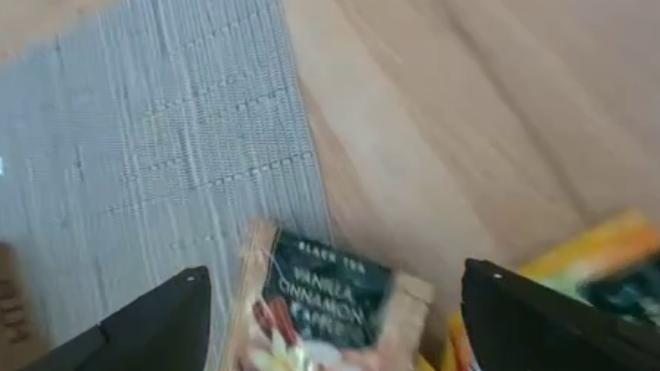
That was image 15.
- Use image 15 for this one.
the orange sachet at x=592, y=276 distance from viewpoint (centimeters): 13.3
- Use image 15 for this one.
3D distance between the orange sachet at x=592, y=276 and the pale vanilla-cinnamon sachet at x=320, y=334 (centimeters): 7.8
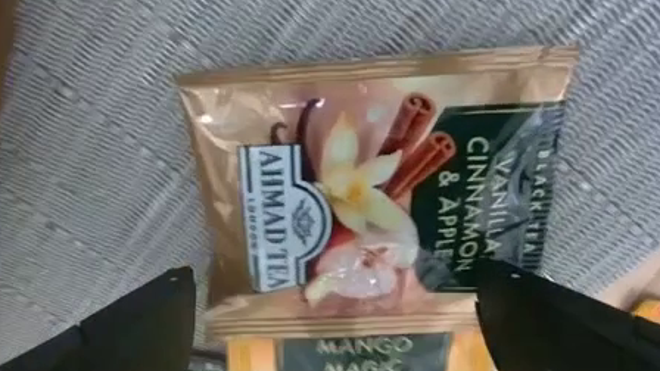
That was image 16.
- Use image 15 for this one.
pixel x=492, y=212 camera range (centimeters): 14.4
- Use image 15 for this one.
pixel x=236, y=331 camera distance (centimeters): 16.1
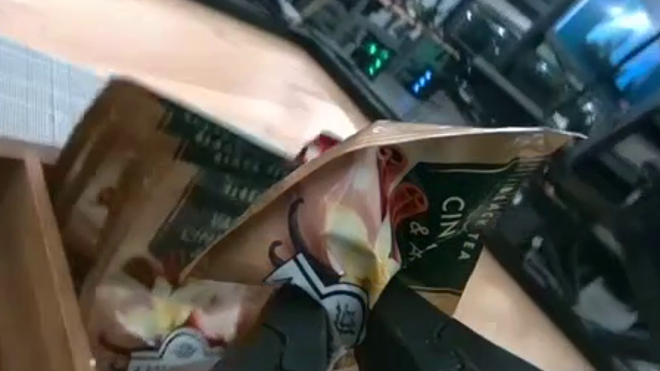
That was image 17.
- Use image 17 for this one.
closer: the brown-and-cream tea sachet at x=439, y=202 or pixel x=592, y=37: brown-and-cream tea sachet at x=439, y=202
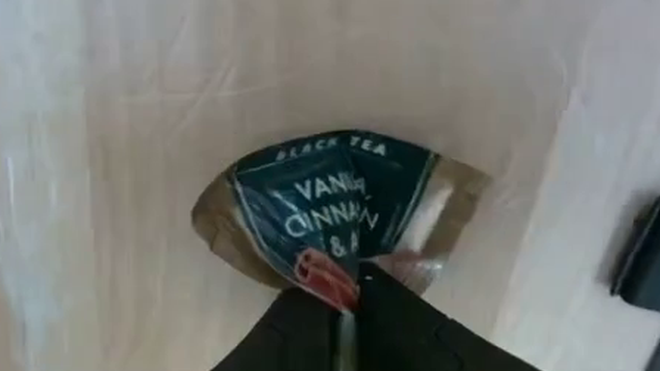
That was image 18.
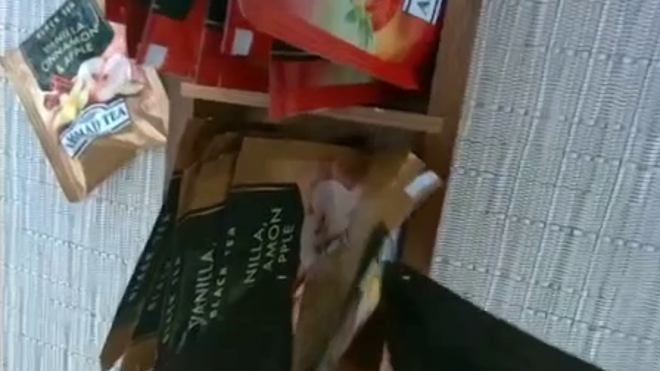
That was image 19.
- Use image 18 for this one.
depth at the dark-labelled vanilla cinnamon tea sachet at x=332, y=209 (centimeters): 8.0
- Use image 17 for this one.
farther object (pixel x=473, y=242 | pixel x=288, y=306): pixel x=473, y=242
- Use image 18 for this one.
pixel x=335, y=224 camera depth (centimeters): 8.0
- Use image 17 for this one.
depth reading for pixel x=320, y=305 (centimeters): 8.1
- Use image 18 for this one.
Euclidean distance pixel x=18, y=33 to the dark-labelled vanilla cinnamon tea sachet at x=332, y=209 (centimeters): 5.5
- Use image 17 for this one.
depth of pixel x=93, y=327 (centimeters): 10.9
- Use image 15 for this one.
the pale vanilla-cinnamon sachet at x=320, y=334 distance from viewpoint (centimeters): 15.0
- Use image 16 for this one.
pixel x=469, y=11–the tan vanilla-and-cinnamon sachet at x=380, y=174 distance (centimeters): 3.5
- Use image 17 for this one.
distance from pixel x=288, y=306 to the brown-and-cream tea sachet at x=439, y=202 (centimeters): 3.8
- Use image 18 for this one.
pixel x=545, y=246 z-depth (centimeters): 8.9
